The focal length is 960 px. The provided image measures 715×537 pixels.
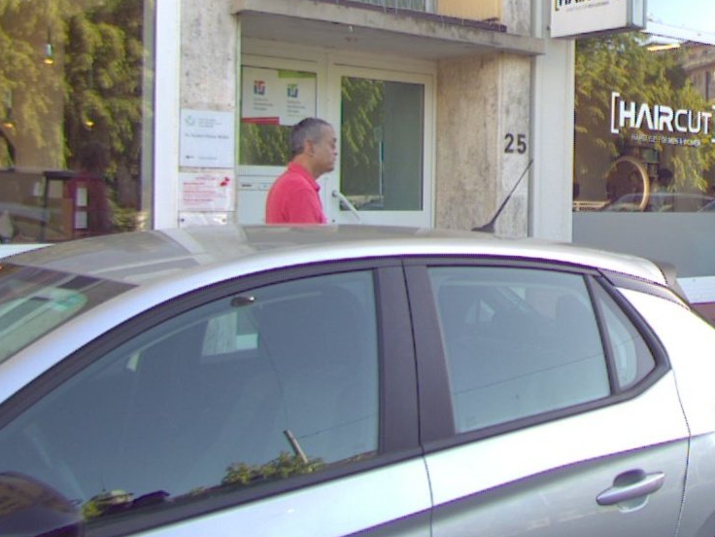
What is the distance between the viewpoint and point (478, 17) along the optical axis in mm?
7754

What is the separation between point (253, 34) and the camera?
293 inches

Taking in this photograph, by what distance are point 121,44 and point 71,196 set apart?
3.73ft

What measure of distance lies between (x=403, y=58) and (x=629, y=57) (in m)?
8.37

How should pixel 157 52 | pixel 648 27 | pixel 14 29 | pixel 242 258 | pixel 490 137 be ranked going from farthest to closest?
1. pixel 14 29
2. pixel 648 27
3. pixel 490 137
4. pixel 157 52
5. pixel 242 258

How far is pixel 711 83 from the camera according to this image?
9615 millimetres

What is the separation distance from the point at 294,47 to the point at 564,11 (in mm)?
2166

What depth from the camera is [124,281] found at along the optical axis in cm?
203

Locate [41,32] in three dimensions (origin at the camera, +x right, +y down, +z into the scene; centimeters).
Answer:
(-283, -210, 948)

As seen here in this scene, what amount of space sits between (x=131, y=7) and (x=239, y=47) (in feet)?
4.10

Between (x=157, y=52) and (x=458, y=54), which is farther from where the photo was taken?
(x=458, y=54)

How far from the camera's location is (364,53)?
312 inches

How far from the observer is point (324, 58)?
7.74 meters

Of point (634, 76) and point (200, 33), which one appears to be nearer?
point (200, 33)

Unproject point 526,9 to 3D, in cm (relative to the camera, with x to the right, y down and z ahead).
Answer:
(134, -200, 757)

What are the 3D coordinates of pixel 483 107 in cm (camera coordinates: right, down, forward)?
(102, -126, 778)

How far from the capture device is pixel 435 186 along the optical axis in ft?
27.4

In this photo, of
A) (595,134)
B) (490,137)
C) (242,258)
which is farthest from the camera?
(595,134)

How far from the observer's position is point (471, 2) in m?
7.80

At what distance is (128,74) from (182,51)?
4.28ft

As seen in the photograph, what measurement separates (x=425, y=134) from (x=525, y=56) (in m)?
1.09

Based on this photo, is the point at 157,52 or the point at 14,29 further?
the point at 14,29

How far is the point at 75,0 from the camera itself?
859 cm
